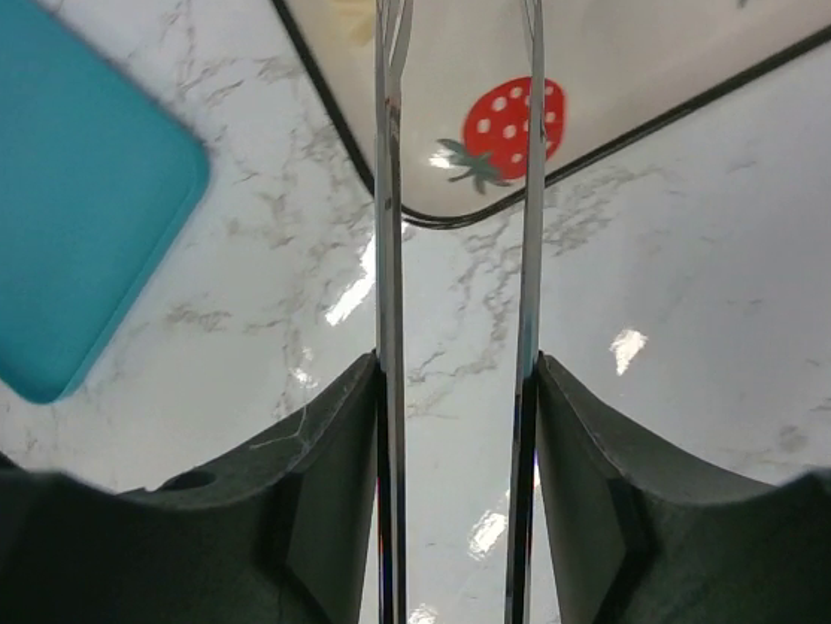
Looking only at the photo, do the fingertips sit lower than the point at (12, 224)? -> Yes.
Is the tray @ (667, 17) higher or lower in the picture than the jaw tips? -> In the picture, the tray @ (667, 17) appears higher than the jaw tips.
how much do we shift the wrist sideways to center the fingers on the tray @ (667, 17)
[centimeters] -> Just about 9.2 cm right.
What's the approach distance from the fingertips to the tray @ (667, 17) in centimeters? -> Around 17.3 cm forward.
